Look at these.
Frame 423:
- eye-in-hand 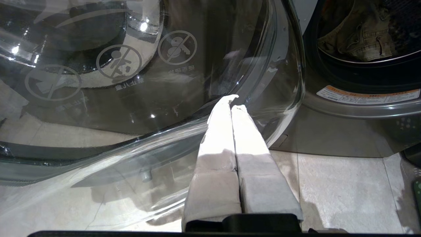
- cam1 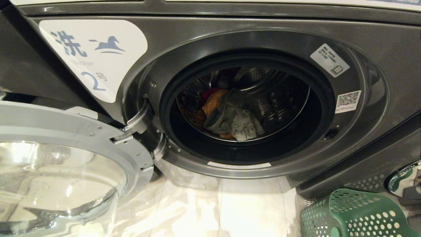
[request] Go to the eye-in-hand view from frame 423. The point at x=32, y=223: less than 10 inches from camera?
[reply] no
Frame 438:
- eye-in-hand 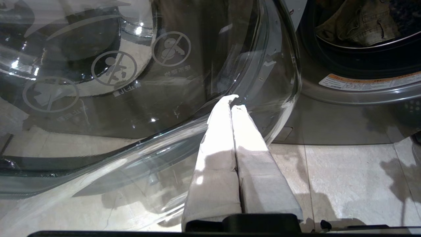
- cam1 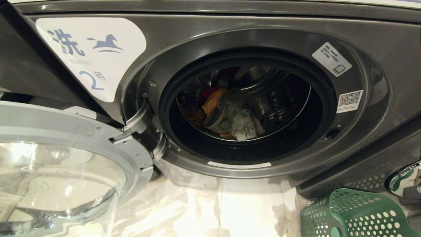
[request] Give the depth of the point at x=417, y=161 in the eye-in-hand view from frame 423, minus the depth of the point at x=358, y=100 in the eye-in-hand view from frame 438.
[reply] 8.8 inches
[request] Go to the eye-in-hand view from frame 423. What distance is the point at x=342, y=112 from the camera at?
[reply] around 22.3 inches
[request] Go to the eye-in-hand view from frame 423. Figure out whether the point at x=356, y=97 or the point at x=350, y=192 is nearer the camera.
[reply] the point at x=356, y=97
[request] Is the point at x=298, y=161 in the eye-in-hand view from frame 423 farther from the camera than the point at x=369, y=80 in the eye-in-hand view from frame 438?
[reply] yes
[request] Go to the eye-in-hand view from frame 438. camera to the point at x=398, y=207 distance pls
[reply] around 27.2 inches
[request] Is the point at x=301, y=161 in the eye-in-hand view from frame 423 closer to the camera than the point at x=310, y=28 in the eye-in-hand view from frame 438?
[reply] no
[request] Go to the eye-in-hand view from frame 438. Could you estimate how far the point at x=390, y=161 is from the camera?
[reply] around 30.1 inches
